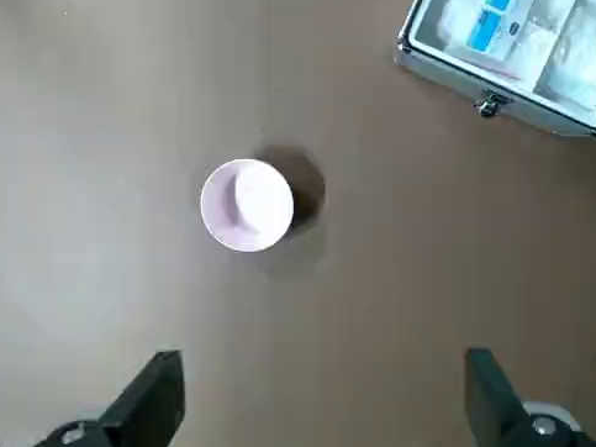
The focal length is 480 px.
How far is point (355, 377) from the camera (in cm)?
66.8
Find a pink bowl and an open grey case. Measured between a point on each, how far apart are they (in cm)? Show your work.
Pink bowl: at (247, 204), depth ~ 64.8 cm
Open grey case: at (538, 11), depth ~ 50.6 cm
Offset in the image plane ~ 40.1 cm
Depth offset = 64.8 - 50.6 = 14.2 cm
Total distance = sqrt(offset in the image plane**2 + depth offset**2) = sqrt(40.1**2 + 14.2**2) = 42.5 cm
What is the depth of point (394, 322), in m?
0.658
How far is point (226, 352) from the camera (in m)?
0.673
